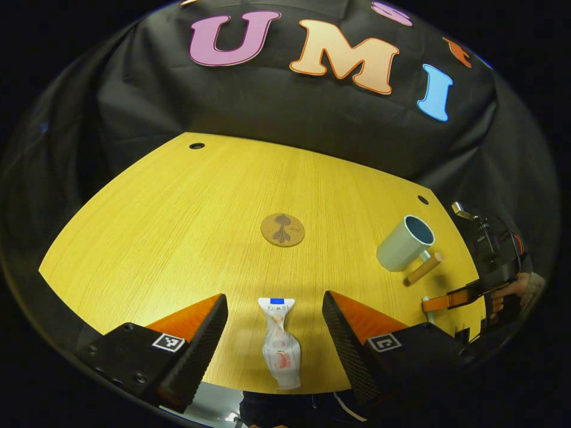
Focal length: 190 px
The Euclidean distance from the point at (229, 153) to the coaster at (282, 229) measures 39.8 cm.
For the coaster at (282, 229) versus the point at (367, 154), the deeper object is the point at (367, 154).
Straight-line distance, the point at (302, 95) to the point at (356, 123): 22.1 cm.
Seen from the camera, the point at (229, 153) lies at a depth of 60.1 cm.
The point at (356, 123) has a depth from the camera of 58.1 cm.
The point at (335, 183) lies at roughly 55.1 cm from the camera.
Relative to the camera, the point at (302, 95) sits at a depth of 53.3 cm.
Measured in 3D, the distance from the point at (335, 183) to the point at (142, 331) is 56.8 cm.
